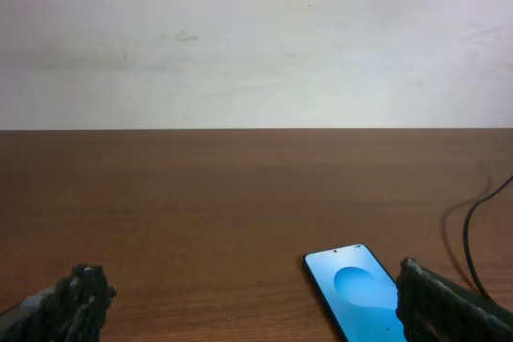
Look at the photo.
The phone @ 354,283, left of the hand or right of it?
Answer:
right
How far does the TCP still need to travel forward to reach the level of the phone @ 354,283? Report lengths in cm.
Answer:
14.9 cm
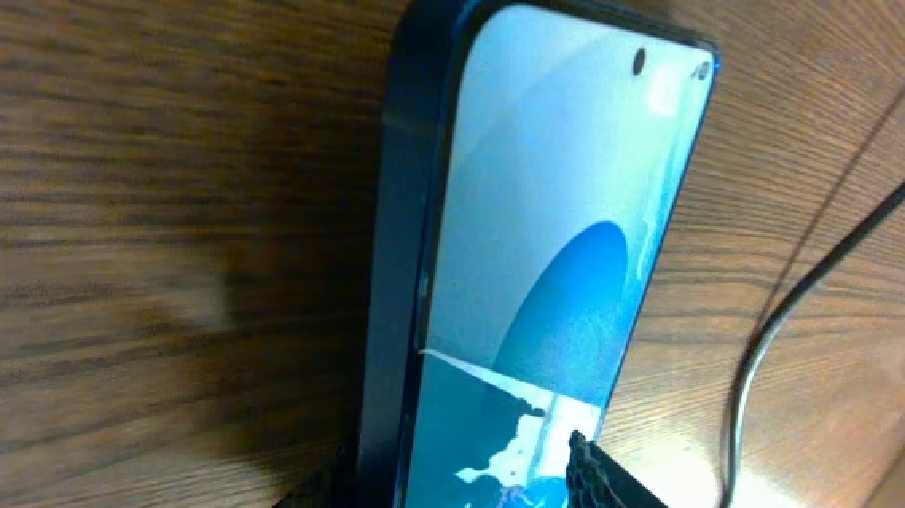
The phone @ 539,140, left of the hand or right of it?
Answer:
right
